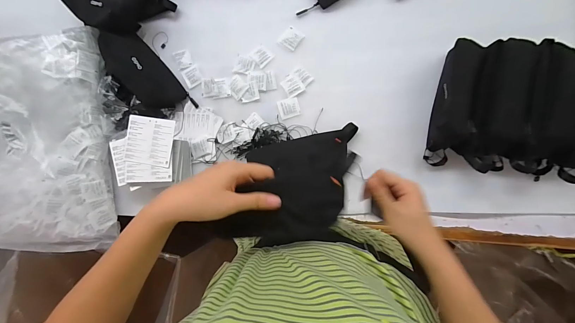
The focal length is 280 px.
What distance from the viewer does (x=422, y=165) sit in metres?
0.529

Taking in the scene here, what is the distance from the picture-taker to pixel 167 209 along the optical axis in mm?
284

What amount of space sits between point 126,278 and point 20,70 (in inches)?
22.69

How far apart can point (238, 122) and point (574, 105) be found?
55.8cm

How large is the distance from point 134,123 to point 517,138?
0.663m

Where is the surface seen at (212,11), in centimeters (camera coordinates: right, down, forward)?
(-16.5, -33.0, 61.4)

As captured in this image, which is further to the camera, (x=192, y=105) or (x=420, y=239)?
(x=192, y=105)

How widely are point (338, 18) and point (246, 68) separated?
21.3cm

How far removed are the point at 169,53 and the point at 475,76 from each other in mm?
600

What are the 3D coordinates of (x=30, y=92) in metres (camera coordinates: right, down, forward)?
(-0.540, -0.145, 0.587)

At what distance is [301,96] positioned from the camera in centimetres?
57.0

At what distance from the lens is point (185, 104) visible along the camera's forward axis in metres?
0.600

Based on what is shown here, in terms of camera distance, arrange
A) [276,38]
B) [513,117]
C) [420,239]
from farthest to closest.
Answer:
[276,38]
[513,117]
[420,239]

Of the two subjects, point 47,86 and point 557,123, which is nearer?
point 557,123

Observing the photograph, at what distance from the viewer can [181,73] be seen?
608 mm

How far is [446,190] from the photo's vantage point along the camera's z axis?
1.702 ft

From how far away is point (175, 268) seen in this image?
76.0 centimetres

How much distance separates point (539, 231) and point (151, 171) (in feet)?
2.362

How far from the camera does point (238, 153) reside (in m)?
0.576

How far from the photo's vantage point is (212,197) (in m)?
0.299

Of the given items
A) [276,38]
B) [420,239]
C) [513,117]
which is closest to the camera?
[420,239]

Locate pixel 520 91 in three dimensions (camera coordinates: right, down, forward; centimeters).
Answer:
(36.2, -10.8, 43.3)
